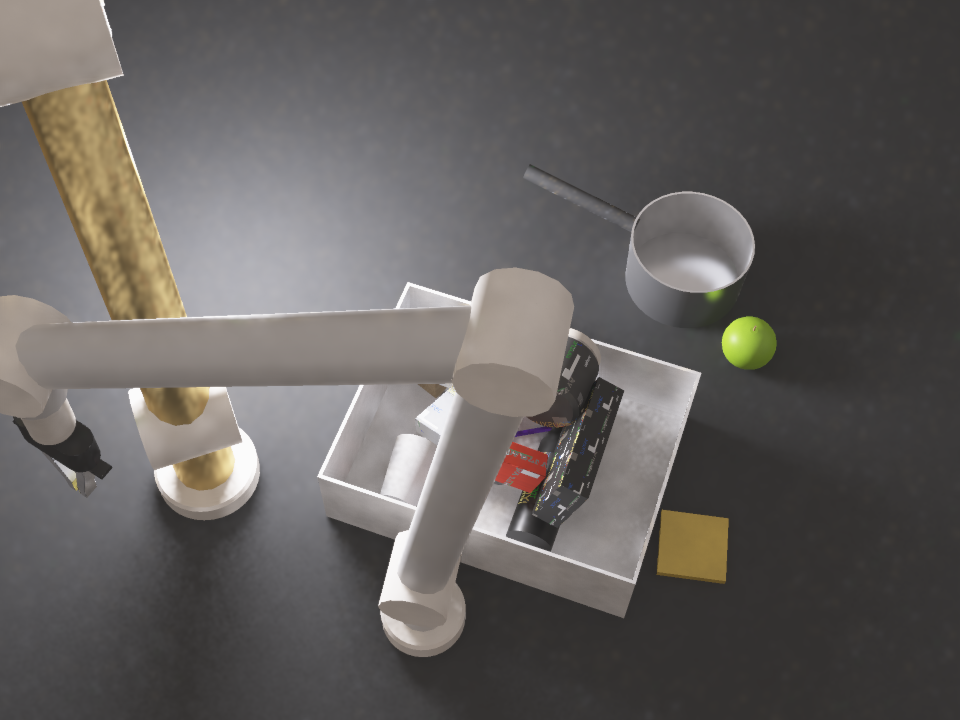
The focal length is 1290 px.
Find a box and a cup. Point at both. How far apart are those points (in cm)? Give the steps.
Box: at (578, 455), depth ≈ 153.1 cm
Cup: at (408, 468), depth ≈ 162.2 cm
Offset across the image ≈ 20.9 cm
Depth offset = 162.2 - 153.1 = 9.1 cm
Distance = √(offset across the image² + depth offset²) = √(20.9² + 9.1²) = 22.8 cm
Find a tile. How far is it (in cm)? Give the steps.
Pixel: (693, 546)
Opposite edges: (659, 542), (726, 550)
Size in pixels = √((726 - 659)² + (550 - 542)²) = 67 px
True size ≈ 8.4 cm
Distance from the camera = focal length · true size / size in pixels = 1290 · 8.4 / 67 = 161.7 cm
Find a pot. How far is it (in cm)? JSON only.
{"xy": [675, 251], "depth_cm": 186.8}
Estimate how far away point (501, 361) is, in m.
0.932
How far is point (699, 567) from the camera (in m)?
1.619
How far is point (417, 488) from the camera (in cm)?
162.2
